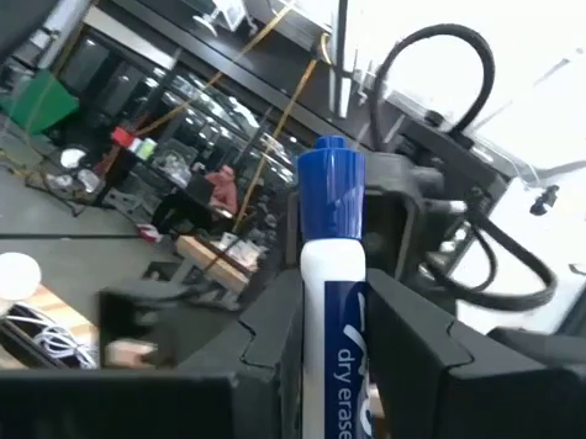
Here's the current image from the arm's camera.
Looking at the blue cap seen at [330, 165], how wide is it? (Unit: centimeters) Leave out the unit.
=> 1.6
how far is it the blue marker seen at [336, 419] to the blue cap seen at [330, 165]
(Unit: centimeters) Leave out the unit.
=> 5.9
